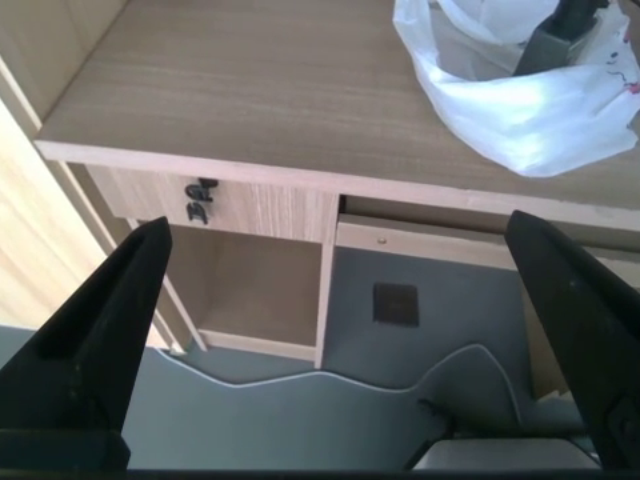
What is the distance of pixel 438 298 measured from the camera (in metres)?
1.128

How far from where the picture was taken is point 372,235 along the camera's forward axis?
0.522 metres

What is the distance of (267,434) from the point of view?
928 mm

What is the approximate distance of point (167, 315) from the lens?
836 mm

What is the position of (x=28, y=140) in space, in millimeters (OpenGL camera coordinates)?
(-299, 102, -440)

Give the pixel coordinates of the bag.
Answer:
(524, 92)

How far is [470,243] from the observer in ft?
1.683

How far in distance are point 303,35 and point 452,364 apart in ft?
2.608

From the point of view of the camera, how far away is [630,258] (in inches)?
19.85

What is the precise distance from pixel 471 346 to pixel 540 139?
30.30 inches

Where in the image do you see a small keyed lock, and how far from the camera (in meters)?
(198,200), 0.495 meters

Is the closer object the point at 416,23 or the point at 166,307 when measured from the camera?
the point at 416,23

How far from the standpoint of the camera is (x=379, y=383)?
100.0 centimetres

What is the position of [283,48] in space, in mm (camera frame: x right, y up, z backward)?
(-44, 228, -530)

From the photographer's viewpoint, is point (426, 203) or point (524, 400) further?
point (524, 400)

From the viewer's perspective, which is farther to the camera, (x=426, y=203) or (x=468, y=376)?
(x=468, y=376)

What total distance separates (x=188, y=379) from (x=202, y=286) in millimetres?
241

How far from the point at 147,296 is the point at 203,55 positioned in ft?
1.551

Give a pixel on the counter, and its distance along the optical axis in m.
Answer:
[268, 80], 0.494 m

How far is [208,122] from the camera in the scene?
1.480ft
